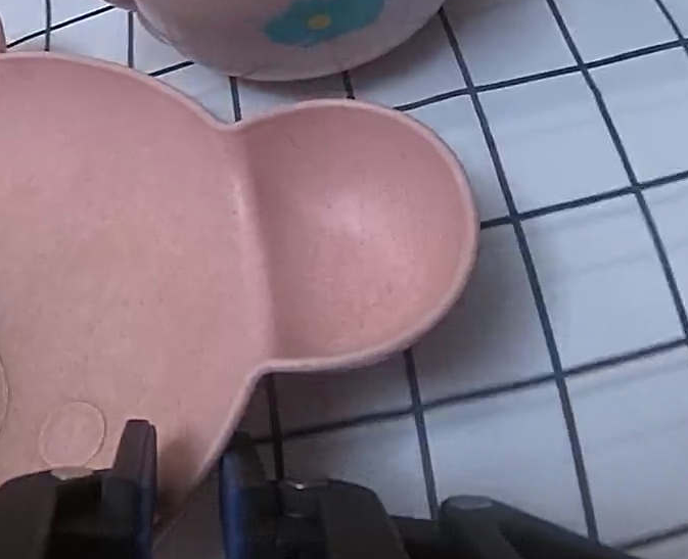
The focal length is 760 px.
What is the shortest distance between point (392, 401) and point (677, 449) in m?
0.077

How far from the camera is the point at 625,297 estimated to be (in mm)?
198

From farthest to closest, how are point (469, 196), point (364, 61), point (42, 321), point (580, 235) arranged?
1. point (364, 61)
2. point (580, 235)
3. point (42, 321)
4. point (469, 196)

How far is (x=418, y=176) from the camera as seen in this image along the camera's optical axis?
16.8 cm

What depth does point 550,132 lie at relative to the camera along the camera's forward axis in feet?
0.733

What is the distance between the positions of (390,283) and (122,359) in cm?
6.6

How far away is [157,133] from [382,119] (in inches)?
2.31

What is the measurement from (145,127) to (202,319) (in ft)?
0.179

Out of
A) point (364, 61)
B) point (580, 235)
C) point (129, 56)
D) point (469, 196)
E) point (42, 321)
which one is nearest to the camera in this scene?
point (469, 196)

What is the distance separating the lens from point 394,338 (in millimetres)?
150

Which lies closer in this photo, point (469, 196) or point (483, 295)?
point (469, 196)

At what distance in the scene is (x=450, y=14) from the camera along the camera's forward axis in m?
0.251

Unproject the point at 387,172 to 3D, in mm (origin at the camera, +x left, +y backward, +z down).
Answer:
(-10, -173, -24)

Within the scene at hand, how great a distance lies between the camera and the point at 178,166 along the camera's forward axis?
0.608 feet

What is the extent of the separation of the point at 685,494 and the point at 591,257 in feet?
0.227

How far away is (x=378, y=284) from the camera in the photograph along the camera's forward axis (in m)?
0.169

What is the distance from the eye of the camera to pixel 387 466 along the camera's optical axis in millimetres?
191

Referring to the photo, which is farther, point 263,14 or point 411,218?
point 263,14

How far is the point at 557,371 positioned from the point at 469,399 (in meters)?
0.024

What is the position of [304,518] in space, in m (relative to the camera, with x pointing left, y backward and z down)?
(0.005, -0.099, 0.032)

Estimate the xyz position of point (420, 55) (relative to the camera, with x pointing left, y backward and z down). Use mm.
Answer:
(-27, -245, -73)

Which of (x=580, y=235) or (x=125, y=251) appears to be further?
(x=580, y=235)

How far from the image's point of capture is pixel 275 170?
180mm
